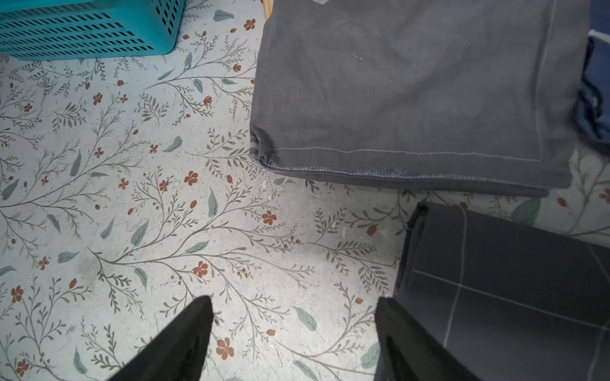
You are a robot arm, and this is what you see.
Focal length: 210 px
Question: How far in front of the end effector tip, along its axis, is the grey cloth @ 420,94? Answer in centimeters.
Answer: It's 15 cm.

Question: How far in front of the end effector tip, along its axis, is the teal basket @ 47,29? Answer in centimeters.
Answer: It's 25 cm.

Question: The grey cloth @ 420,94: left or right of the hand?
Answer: Looks like right.

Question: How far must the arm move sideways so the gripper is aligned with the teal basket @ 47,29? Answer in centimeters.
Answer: For the teal basket @ 47,29: 31 cm to the left.

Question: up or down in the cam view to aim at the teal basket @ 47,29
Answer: Nudge it up.

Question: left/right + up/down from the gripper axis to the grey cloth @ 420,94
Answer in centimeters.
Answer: The sideways and vertical offset from the gripper's axis to the grey cloth @ 420,94 is 11 cm to the right and 7 cm up.

